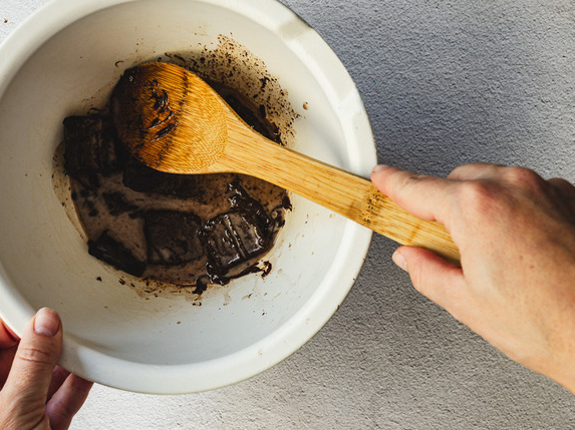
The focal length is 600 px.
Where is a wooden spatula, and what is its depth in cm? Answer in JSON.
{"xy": [230, 144], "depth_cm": 32.2}
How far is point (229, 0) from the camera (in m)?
0.296
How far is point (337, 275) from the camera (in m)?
0.289
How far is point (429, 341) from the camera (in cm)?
38.2
